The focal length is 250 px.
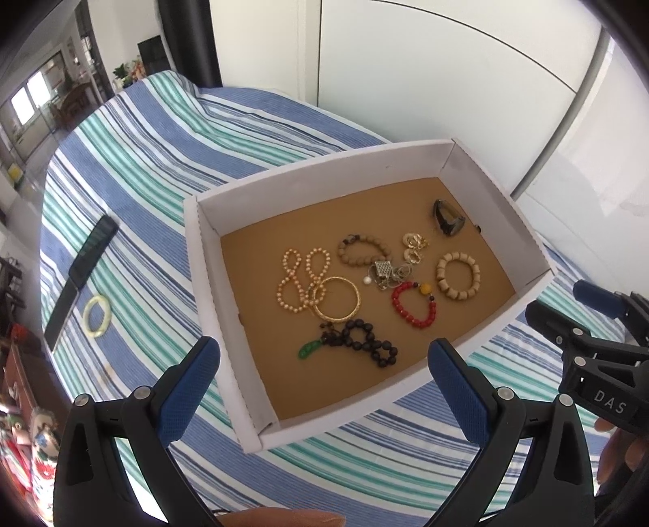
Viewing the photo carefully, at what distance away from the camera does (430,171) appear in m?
0.450

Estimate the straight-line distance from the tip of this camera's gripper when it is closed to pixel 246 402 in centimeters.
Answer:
13.3

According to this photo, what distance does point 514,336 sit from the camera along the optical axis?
0.326 metres

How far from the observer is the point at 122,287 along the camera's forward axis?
338mm

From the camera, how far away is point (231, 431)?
0.263 meters

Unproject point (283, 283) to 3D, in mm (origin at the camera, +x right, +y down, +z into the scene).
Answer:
(-56, 22, 351)

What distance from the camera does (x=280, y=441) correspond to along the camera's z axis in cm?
18.4

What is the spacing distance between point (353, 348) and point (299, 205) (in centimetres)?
24.3

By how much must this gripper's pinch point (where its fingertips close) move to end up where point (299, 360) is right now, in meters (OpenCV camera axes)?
(-0.030, 0.084, 0.177)

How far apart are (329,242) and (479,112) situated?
390mm

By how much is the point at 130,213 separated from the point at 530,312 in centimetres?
63.2

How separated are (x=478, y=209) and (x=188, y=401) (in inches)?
19.66

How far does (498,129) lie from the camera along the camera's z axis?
0.340 m

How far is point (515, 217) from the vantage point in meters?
0.320

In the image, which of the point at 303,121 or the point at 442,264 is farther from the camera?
the point at 303,121

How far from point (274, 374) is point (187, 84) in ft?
2.356

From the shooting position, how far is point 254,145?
19.30 inches

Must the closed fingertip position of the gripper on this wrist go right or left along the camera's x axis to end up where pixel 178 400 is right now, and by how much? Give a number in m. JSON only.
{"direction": "left", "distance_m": 0.050}

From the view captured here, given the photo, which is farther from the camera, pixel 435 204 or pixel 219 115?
pixel 219 115

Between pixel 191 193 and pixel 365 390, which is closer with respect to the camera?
pixel 365 390

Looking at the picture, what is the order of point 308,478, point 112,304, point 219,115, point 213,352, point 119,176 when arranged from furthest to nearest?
point 219,115 > point 119,176 > point 112,304 > point 308,478 > point 213,352

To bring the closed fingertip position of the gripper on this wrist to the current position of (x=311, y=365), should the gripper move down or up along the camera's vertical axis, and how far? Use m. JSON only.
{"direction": "down", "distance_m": 0.089}

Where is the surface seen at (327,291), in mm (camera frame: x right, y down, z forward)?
(6, 32, 351)

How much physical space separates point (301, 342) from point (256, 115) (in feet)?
1.657

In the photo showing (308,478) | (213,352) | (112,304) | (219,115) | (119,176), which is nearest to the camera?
(213,352)

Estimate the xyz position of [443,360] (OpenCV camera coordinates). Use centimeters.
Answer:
(5.1, 3.9, 9.2)

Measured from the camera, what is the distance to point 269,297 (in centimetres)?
34.4
